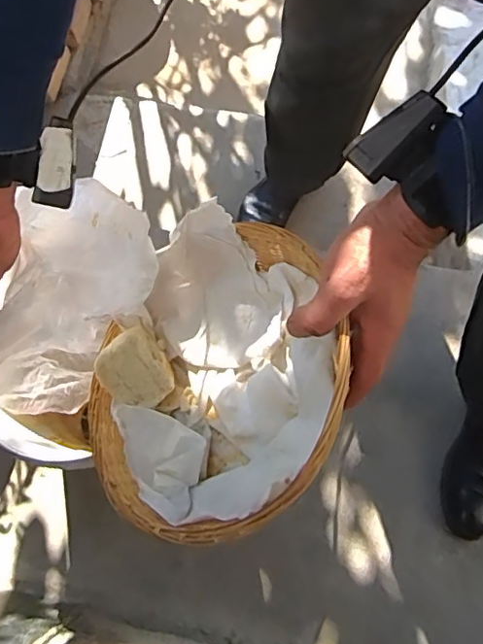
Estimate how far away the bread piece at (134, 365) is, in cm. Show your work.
Edges: (112, 339), (163, 401)
Physical size ≈ 8.3 cm
Apparent size = √((163 - 112)² + (401 - 339)²) = 80 px
Focal length ≈ 550 px
Distance = focal length · physical size / apparent size = 550 · 8.3 / 80 = 57.1 cm
